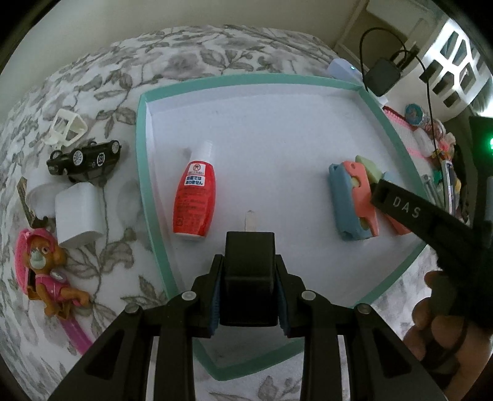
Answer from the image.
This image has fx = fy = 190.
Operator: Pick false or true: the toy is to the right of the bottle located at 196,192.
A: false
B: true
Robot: A
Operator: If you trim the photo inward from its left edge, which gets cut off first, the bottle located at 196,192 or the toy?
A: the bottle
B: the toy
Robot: B
